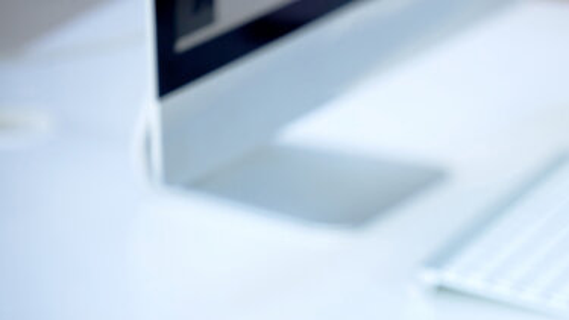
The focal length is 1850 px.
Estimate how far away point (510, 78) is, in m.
1.775
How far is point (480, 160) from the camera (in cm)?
157.4
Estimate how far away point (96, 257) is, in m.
1.379
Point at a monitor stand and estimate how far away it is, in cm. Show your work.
Location: (319, 184)
Edge pixels: (185, 187), (437, 181)
Size in the image = sqrt((437 - 185)**2 + (187 - 181)**2) = 252 px
Actual size ~ 20.3 cm
Depth = focal length * actual size / size in the image = 1850 * 20.3 / 252 = 149.0 cm
